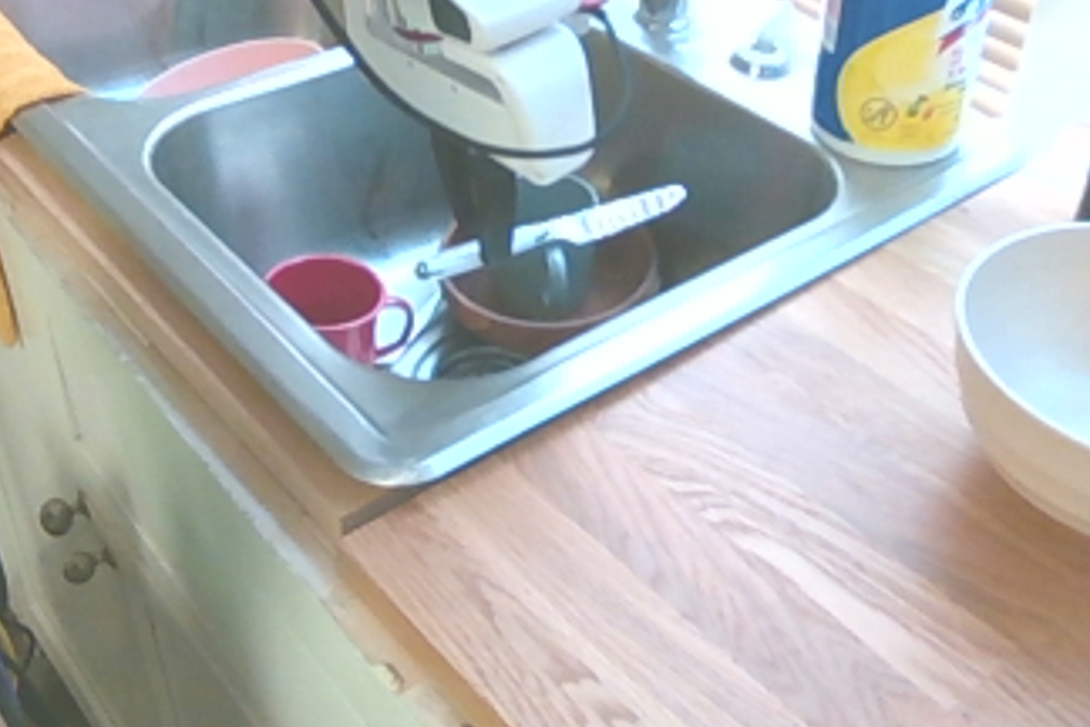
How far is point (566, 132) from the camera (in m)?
0.68
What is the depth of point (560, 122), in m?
0.68
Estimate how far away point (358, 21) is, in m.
0.79
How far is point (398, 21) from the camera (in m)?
0.69
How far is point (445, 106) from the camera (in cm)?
74.2
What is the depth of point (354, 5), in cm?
78.5
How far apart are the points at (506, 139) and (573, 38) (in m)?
0.06
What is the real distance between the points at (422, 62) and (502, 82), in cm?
9.8
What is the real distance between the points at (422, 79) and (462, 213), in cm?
9.4
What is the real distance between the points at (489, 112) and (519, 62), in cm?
4.9
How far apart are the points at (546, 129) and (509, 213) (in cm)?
12.9
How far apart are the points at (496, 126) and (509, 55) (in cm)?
5.2
